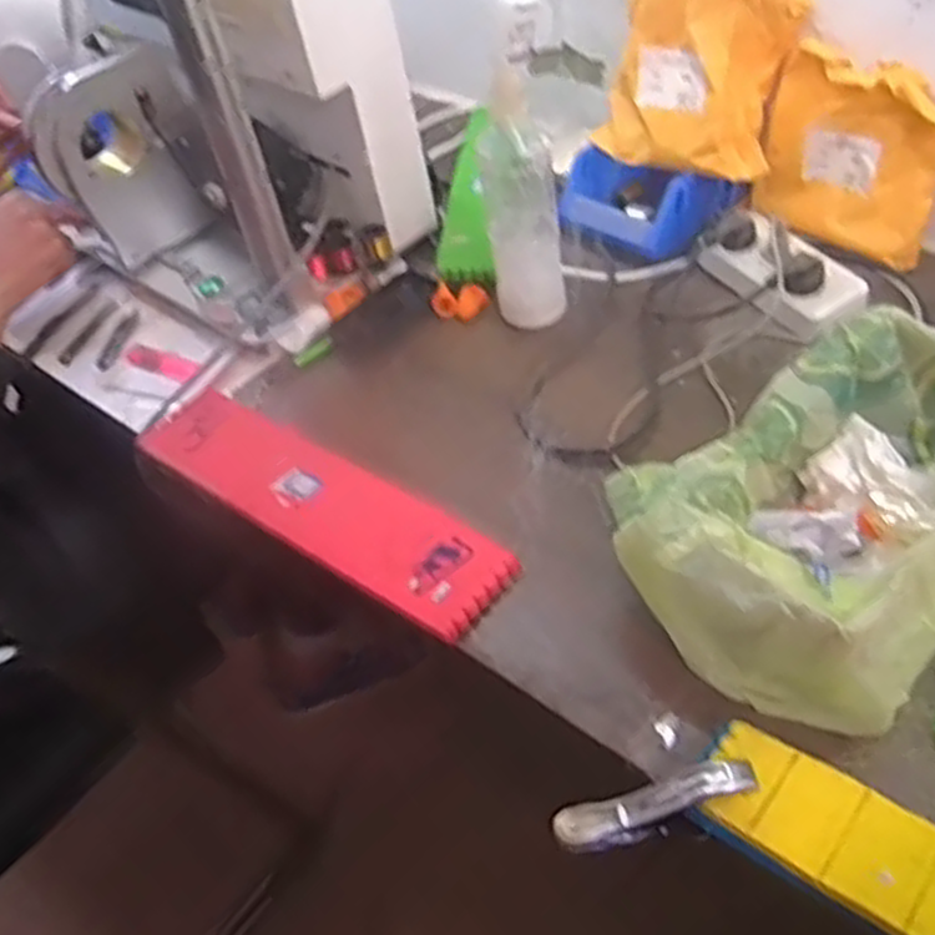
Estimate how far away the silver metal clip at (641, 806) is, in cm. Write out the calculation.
Edge pixels: (555, 840), (755, 773)
Real size ≈ 12.0 cm
Size in the image = sqrt((755 - 555)^2 + (840 - 773)^2) = 211 px
Focal length ≈ 950 px
Depth = focal length * real size / size in the image = 950 * 12.0 / 211 = 54.0 cm
